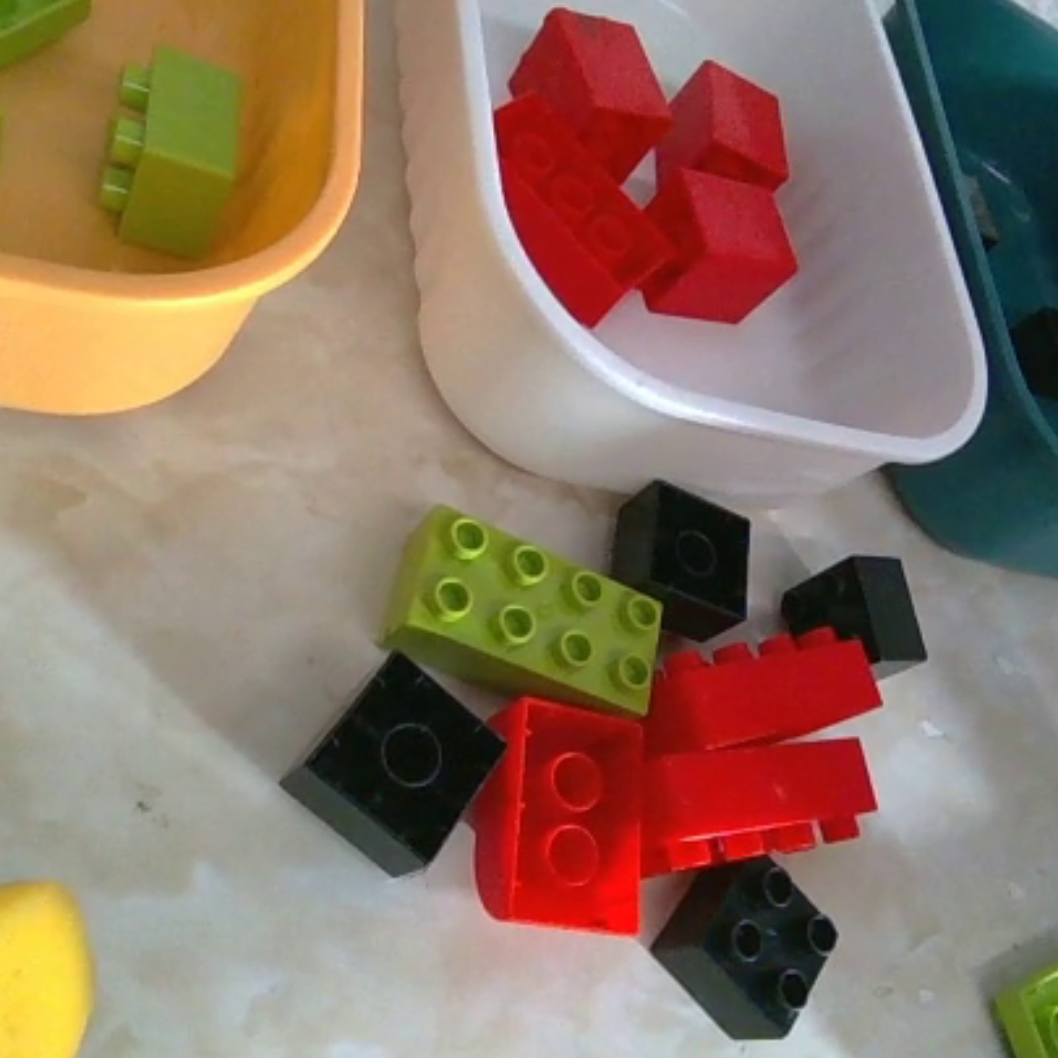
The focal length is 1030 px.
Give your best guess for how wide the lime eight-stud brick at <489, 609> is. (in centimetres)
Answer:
3.3 centimetres
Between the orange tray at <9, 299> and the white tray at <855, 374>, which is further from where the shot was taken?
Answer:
The white tray
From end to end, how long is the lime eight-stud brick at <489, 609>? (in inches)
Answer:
2.5 inches
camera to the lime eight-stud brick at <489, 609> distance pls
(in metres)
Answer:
0.234 metres
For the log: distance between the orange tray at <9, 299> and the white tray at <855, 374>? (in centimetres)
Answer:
24.7 centimetres
